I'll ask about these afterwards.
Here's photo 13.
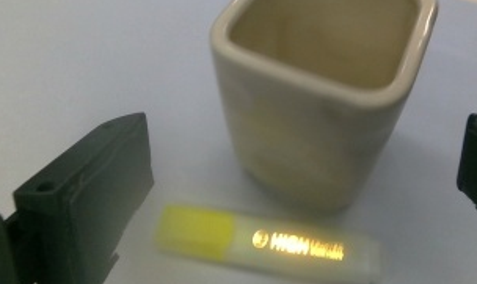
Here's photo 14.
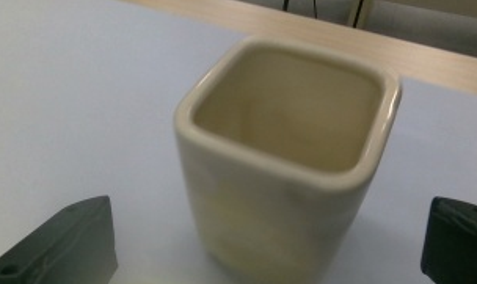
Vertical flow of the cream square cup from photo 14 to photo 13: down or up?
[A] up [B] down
[A]
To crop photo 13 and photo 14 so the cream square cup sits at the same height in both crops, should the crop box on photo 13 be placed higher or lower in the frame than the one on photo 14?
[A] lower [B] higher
[B]
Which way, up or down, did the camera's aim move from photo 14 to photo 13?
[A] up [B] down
[B]
